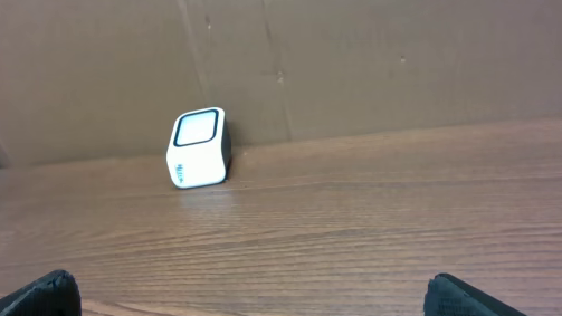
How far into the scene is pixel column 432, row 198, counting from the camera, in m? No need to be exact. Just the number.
0.42
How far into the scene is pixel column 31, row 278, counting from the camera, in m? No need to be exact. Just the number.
0.43
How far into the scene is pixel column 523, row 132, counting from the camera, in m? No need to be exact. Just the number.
0.52
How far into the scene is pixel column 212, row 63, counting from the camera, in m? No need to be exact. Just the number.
0.63
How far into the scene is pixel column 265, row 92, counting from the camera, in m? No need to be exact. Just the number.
0.63
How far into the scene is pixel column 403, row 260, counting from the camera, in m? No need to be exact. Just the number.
0.35
